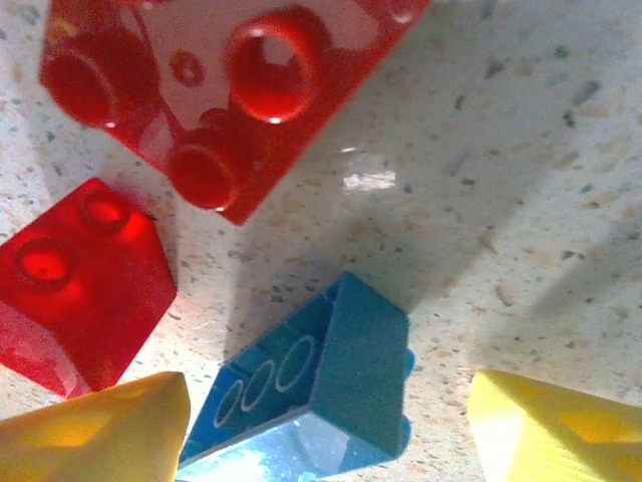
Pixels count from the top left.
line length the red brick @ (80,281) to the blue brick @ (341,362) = 5 centimetres
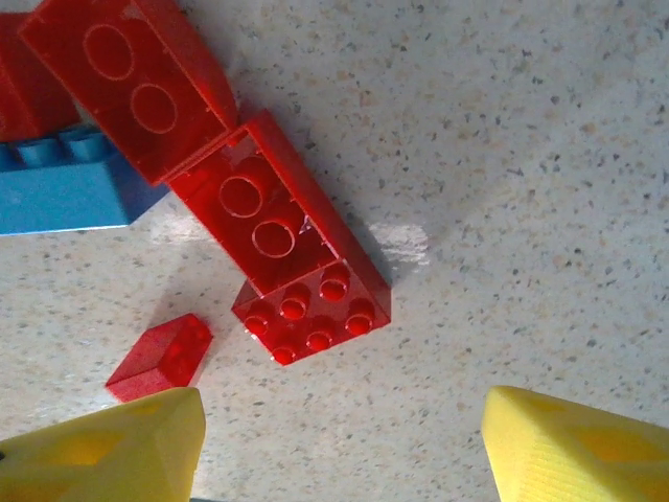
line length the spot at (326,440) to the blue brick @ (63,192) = 16 centimetres
